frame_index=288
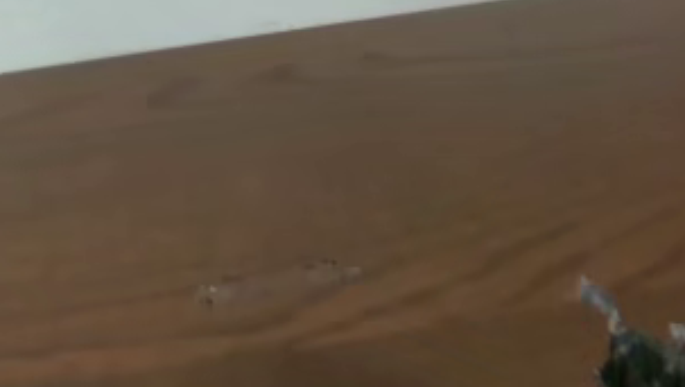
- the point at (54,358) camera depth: 32.4 cm.
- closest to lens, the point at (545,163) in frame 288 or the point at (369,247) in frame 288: The point at (369,247) in frame 288.
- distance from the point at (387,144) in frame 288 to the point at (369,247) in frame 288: 10.4 cm.
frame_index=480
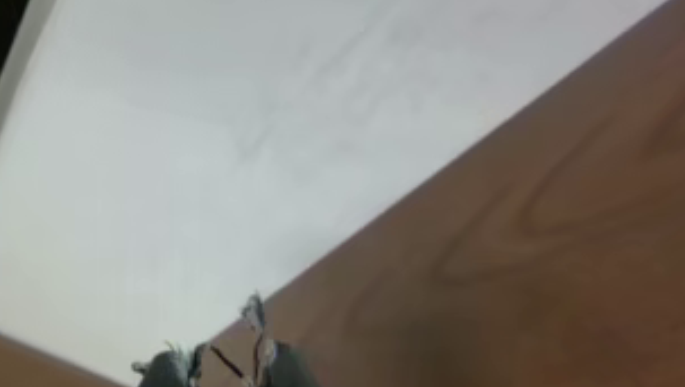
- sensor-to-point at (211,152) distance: 67.8 cm.
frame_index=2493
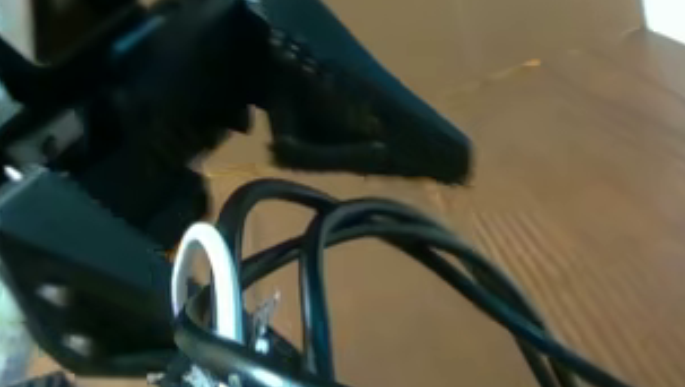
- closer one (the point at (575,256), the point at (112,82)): The point at (112,82).
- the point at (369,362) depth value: 59.6 cm.
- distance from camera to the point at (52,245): 15.7 cm.
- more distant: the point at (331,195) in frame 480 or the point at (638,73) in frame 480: The point at (331,195) in frame 480.
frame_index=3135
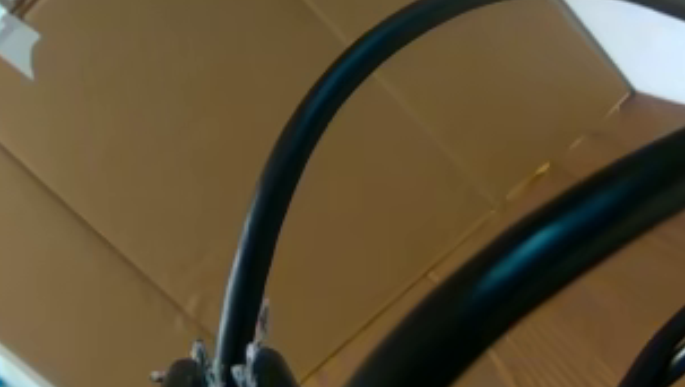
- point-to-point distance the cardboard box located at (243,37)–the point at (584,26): 41.7 cm.
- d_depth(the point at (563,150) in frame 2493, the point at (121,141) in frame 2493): 59.8 cm.
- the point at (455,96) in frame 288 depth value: 52.1 cm.
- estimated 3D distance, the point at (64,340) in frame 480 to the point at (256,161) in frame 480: 55.2 cm.
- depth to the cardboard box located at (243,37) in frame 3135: 86.1 cm.
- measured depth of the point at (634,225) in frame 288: 40.4 cm.
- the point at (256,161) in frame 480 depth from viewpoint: 68.3 cm.
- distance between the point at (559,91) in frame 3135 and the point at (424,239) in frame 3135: 24.9 cm.
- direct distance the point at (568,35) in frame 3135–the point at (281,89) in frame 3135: 35.7 cm.
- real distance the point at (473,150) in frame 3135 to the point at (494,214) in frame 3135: 8.7 cm.
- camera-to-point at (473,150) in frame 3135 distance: 96.5 cm.
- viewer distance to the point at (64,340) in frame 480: 104.9 cm.
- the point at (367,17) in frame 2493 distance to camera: 93.4 cm.
